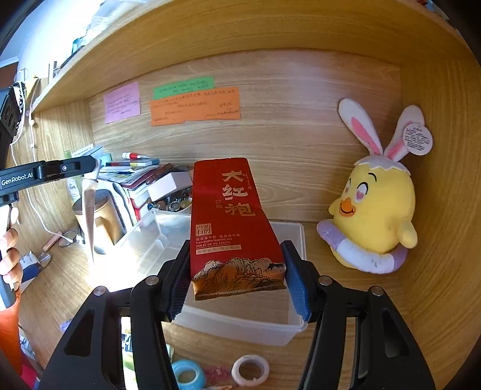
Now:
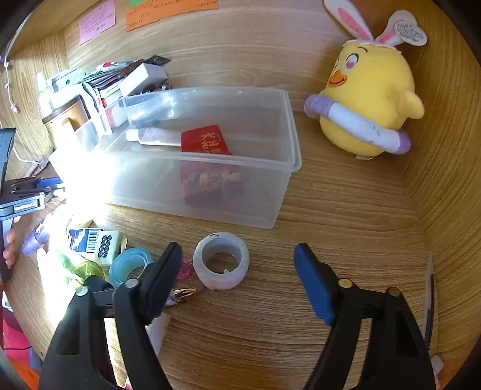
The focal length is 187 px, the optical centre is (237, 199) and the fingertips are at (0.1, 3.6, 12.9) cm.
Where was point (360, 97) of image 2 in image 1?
[365, 230]
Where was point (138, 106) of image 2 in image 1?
[167, 218]
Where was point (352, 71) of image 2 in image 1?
[361, 203]
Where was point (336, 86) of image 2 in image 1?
[346, 216]
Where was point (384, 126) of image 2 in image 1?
[382, 252]
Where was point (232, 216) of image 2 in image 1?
[256, 340]
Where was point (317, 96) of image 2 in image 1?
[329, 225]
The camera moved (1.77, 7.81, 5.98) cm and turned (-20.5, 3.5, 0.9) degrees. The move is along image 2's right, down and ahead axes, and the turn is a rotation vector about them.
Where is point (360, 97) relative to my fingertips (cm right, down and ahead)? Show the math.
Same point in image 1: (365, 230)
Lens distortion: too large to triangulate
Depth ≈ 15.0 cm
Right of the camera ≈ 13.6 cm
Down from the camera ≈ -11.2 cm
Offset = (right, down, depth) - fingertips = (13.6, -11.2, 15.0) - (0.1, 3.6, 12.9) = (13.5, -14.8, 2.1) cm
Between the fingers? no
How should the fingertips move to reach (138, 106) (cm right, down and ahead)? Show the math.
Same point in image 1: (167, 218)
Lens distortion: too large to triangulate
Depth ≈ 23.8 cm
Right of the camera ≈ -15.8 cm
Down from the camera ≈ -14.7 cm
Offset = (right, down, depth) - fingertips = (-15.8, -14.7, 23.8) - (0.1, 3.6, 12.9) = (-15.9, -18.3, 10.9) cm
Between the fingers? no
